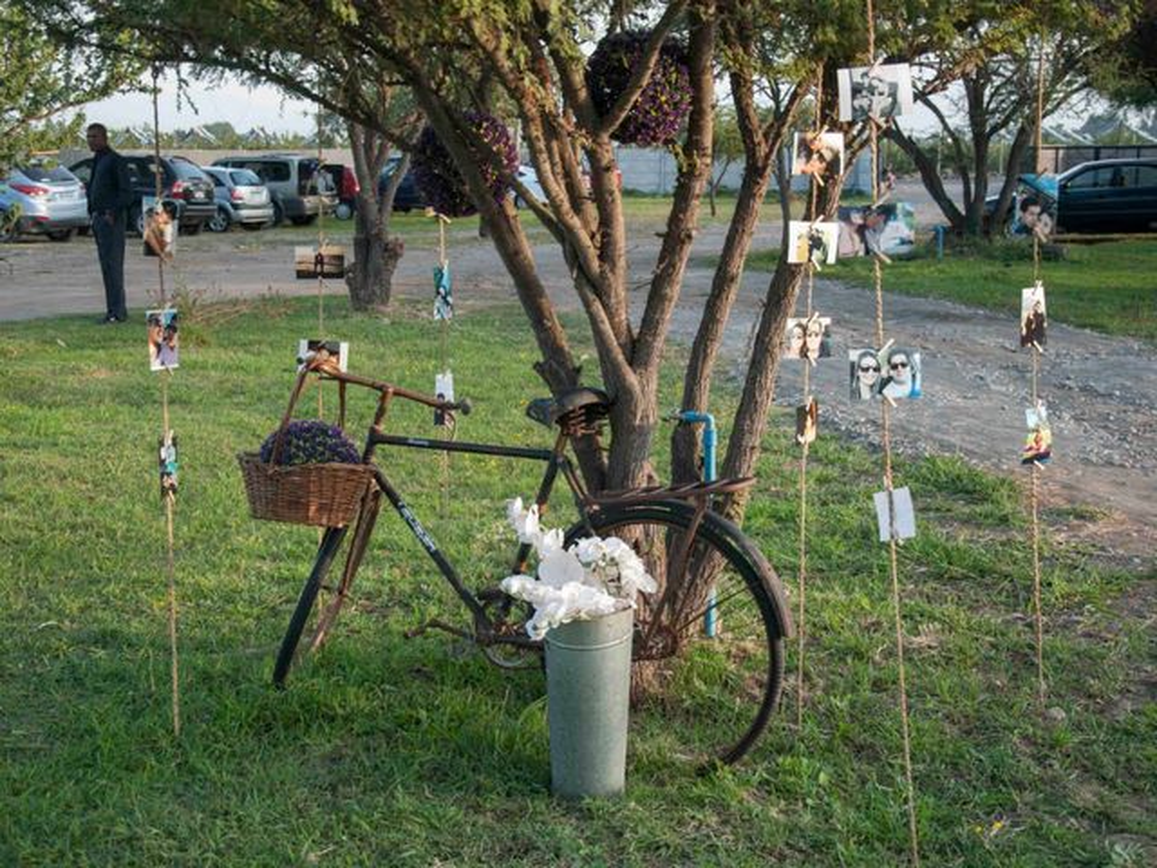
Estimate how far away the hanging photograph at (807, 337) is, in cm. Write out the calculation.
Edges: (815, 313), (815, 361)
True span ≈ 14.5 cm
Span in the image = 361 - 313 = 48 px
Focal length ≈ 1420 px
Depth = focal length × true span / span in the image = 1420 × 14.5 / 48 = 429.0 cm
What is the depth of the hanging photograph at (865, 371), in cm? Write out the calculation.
Edges: (864, 348), (866, 400)
True span ≈ 14.8 cm
Span in the image = √((866 - 864)² + (400 - 348)²) = 52 px
Depth = focal length × true span / span in the image = 1420 × 14.8 / 52 = 404.2 cm
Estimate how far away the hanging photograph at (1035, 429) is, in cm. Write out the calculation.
Edges: (1041, 400), (1035, 465)
True span ≈ 20.9 cm
Span in the image = √((1041 - 1035)² + (465 - 400)²) = 65 px
Depth = focal length × true span / span in the image = 1420 × 20.9 / 65 = 456.6 cm
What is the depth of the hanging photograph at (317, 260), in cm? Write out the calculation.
Edges: (293, 262), (346, 261)
True span ≈ 20.6 cm
Span in the image = √((346 - 293)² + (262 - 261)²) = 53 px
Depth = focal length × true span / span in the image = 1420 × 20.6 / 53 = 551.9 cm
